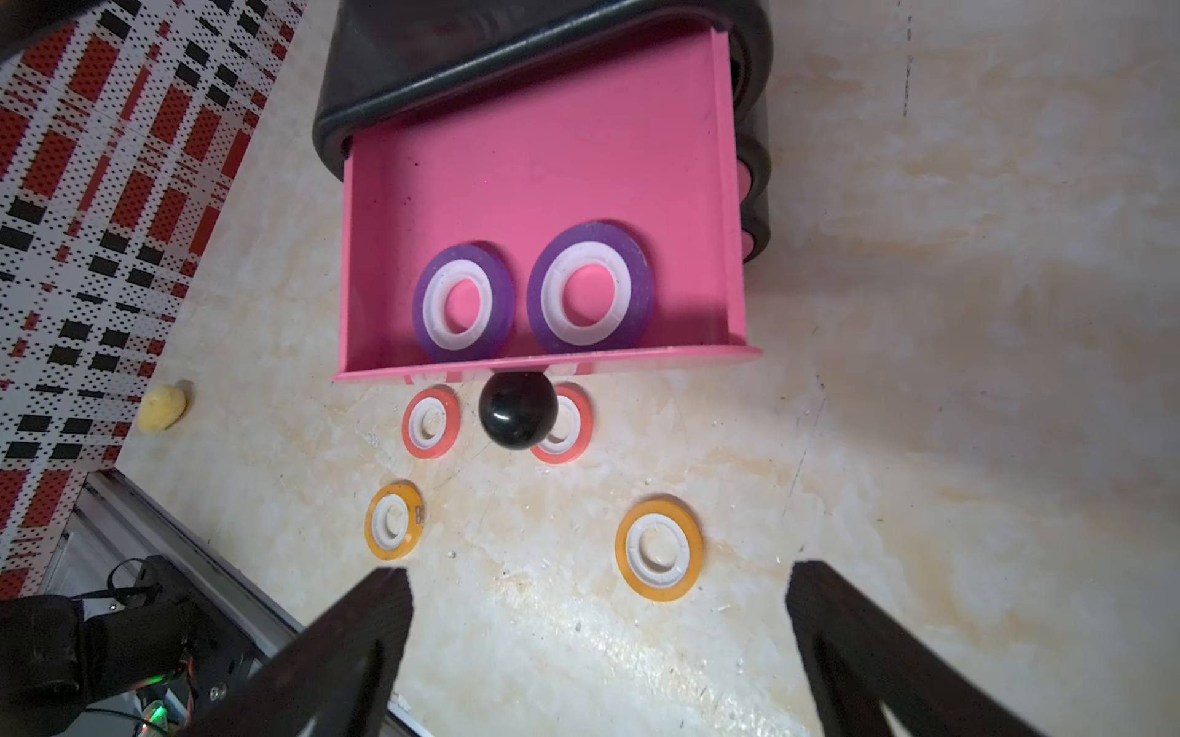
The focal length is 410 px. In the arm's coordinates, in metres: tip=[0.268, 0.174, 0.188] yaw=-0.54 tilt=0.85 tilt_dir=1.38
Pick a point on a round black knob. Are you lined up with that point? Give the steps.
Round black knob: pixel (518, 397)
Spot straight below the gripper: (702, 542)
Error right in the image ≈ -0.044 m
Error up in the image ≈ 0.055 m
Image right, in the arm's axes = (cos(yaw), sin(yaw)) = (cos(-0.54), sin(-0.54)) = (0.858, -0.514)
Image up, in the arm's axes = (-sin(yaw), cos(yaw)) = (0.514, 0.858)
Move = error right × image right + error up × image up = -0.044 × (0.858, -0.514) + 0.055 × (0.514, 0.858) = (-0.009, 0.070) m
New position = tip + move = (0.268, 0.174) + (-0.009, 0.070) = (0.259, 0.244) m
Length of the move = √((-0.009)² + 0.070²) = 0.071 m
Lined up (within 0.02 m)? 0.071 ≥ 0.02, so no
